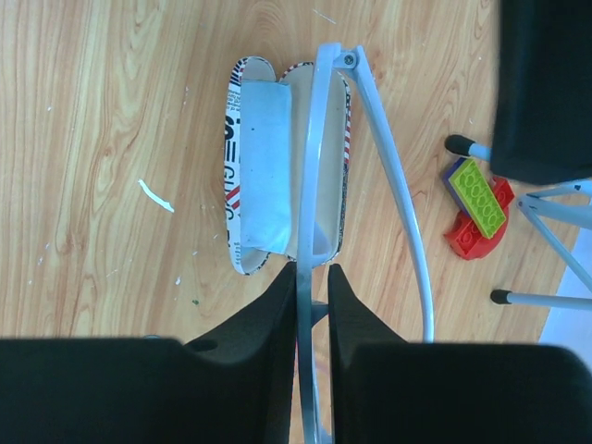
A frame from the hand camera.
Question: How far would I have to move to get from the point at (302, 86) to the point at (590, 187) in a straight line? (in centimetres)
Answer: It's about 25.7 cm.

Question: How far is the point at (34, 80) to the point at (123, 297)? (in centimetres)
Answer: Around 16.0 cm, point to point.

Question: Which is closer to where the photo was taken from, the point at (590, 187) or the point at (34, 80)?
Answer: the point at (34, 80)

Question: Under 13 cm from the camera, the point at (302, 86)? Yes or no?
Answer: no

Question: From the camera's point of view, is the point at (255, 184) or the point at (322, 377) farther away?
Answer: The point at (322, 377) is deeper.

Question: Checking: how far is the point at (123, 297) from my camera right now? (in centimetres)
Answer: Its depth is about 31.9 cm.

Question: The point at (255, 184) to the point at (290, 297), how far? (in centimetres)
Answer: About 21.8 cm, straight-line.

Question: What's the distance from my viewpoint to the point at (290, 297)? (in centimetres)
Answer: 11.2 cm or so.

